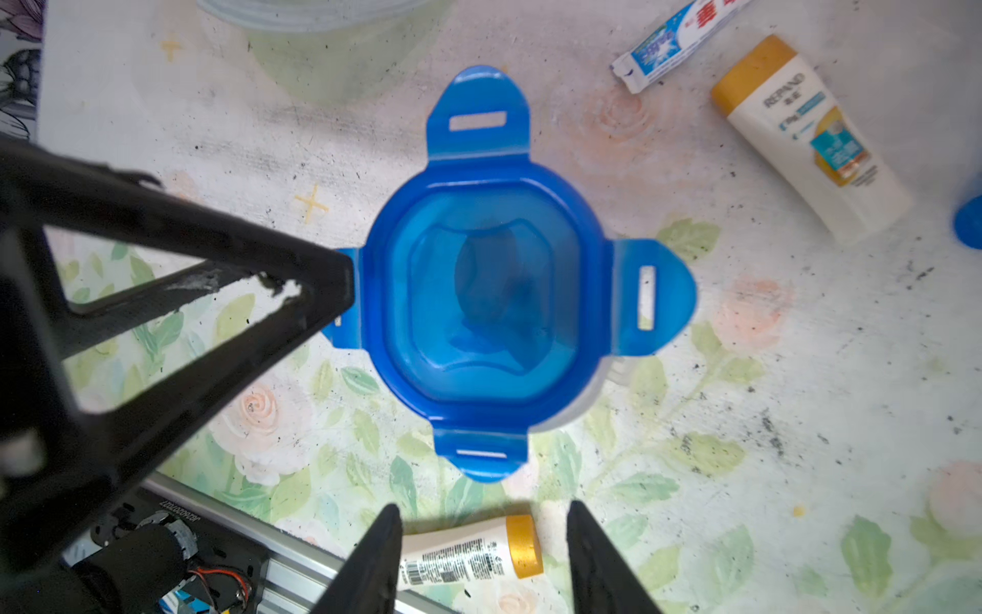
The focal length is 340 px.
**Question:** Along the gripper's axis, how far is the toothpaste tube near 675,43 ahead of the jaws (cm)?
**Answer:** 20.7cm

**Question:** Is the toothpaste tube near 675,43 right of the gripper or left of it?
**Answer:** Right

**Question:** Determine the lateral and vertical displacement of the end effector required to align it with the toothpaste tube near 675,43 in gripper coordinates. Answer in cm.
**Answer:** 12.1cm to the right and 13.7cm up

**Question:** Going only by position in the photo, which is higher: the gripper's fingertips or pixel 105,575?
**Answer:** The gripper's fingertips

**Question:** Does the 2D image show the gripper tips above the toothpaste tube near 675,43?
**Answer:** No

